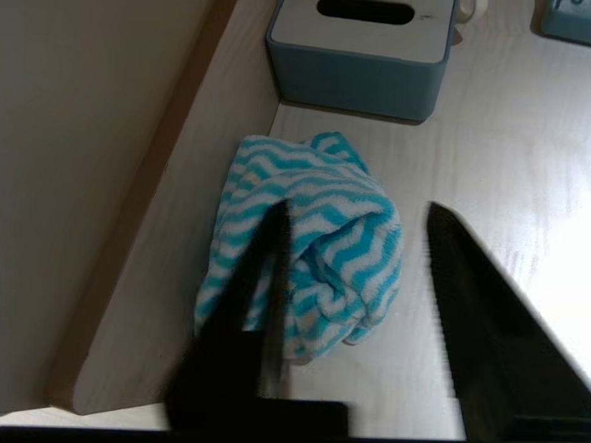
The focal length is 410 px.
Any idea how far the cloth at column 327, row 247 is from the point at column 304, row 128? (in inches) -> The distance is about 8.1 in.
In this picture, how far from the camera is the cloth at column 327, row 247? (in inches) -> Roughly 10.2 in from the viewpoint.
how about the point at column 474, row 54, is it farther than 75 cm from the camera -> Nope
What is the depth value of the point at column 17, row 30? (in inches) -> 6.5 in, roughly.
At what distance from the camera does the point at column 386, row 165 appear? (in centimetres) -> Depth: 40.3 cm.
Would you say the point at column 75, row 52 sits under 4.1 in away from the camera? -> Nope
